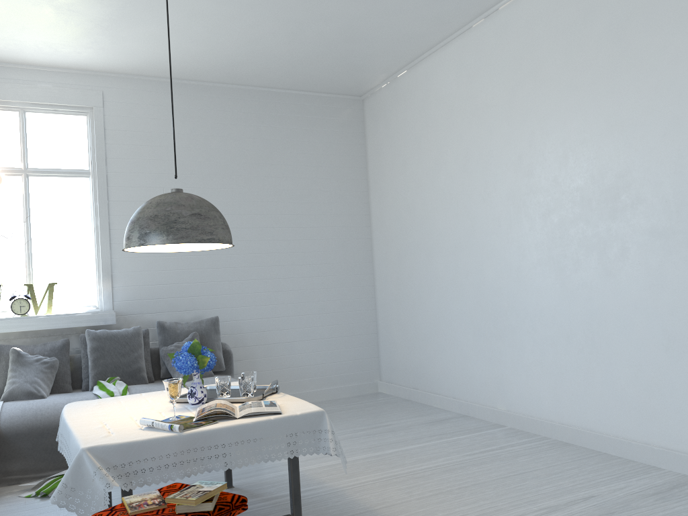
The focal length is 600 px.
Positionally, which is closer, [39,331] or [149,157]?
[39,331]

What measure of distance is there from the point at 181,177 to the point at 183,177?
0.03m

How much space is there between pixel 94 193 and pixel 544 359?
4617 mm

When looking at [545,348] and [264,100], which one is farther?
[264,100]

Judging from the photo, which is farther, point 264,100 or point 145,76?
point 264,100

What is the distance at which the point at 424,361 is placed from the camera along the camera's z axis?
646 cm

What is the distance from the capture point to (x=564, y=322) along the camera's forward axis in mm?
4657

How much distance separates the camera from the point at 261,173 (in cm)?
686

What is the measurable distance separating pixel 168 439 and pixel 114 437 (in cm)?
26

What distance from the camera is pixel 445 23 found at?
5.47 m

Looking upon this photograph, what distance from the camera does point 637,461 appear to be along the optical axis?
409 centimetres

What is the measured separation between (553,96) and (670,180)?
1239mm

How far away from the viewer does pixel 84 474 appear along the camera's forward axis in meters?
2.49

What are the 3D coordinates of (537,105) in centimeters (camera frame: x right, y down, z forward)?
(157, -132, 482)

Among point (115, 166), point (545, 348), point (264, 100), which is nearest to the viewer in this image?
point (545, 348)

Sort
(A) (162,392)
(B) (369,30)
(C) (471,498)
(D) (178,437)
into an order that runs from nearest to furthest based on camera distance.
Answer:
(D) (178,437), (C) (471,498), (A) (162,392), (B) (369,30)

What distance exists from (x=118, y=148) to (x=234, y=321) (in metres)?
2.20

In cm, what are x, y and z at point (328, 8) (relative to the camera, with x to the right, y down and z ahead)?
(-13, -220, 504)

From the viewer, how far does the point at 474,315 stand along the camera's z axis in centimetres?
566

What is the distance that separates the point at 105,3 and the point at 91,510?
3917 mm

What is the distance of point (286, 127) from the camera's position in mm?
7027

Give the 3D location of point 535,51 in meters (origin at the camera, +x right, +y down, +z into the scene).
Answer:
(1.55, -1.76, 4.82)

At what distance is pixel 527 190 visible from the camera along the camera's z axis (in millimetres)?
4964
